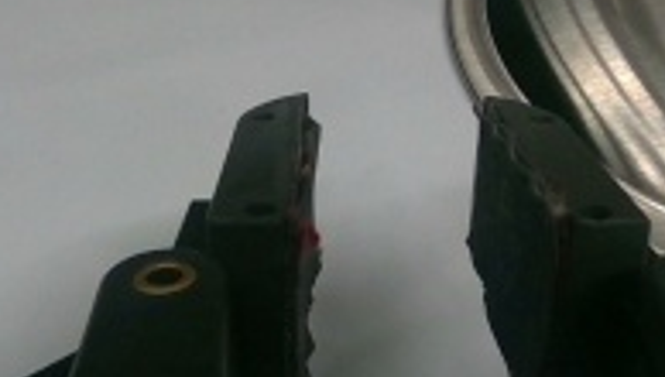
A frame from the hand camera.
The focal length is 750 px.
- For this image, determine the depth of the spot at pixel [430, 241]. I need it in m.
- 0.141 m.
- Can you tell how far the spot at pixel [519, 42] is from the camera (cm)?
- 17.1 cm.
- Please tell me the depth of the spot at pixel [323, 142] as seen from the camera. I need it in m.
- 0.154 m.
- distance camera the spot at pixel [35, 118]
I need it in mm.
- 154 mm.
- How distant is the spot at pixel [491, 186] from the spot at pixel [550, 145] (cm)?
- 1.0 cm.
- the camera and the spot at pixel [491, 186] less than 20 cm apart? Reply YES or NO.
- YES.
